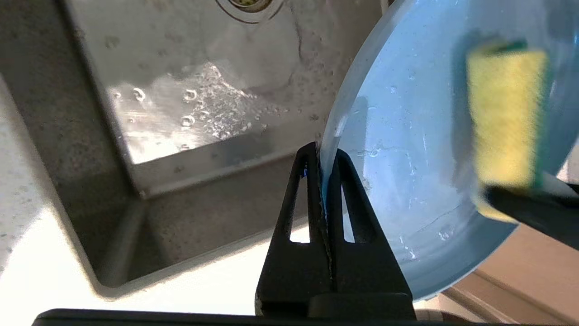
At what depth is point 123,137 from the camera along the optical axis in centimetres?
37.8

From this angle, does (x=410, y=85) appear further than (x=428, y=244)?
No

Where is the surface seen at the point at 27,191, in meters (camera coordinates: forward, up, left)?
(0.191, -0.016, 0.172)

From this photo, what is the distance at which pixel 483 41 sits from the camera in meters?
0.154

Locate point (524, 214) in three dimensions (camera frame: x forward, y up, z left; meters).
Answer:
(0.151, -0.025, -0.122)

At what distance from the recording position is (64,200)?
21.2 cm

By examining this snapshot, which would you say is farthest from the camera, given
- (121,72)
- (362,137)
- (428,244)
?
(121,72)

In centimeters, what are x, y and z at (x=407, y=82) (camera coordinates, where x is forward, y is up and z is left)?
(14.5, 4.2, -5.8)

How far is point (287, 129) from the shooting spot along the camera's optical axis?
46.6cm

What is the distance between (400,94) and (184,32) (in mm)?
343

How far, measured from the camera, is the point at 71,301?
20.9 cm

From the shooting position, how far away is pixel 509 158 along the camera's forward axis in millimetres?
157

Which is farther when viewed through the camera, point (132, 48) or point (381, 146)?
point (132, 48)

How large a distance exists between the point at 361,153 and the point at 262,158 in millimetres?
325

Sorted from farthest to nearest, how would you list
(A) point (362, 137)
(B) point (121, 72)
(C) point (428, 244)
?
(B) point (121, 72) → (C) point (428, 244) → (A) point (362, 137)

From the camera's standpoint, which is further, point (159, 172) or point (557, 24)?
point (159, 172)

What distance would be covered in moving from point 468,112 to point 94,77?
0.391m

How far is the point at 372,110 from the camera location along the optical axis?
5.58 inches

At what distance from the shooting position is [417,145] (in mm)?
168

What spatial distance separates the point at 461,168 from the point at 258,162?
0.315 meters

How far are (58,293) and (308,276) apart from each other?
0.220 metres

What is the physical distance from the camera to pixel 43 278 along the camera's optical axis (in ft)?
0.656

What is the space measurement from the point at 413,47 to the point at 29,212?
0.251 m
